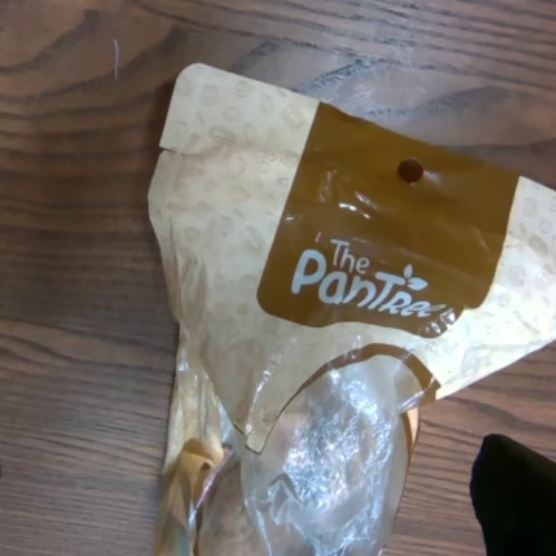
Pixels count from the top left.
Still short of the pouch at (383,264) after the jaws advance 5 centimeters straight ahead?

yep

